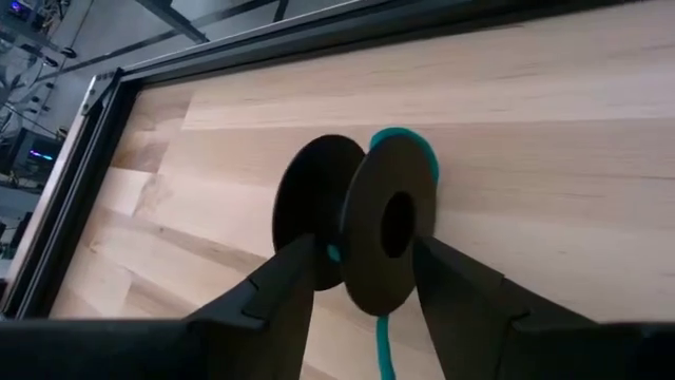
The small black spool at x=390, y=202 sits 2.3cm from the gripper's fingertips.
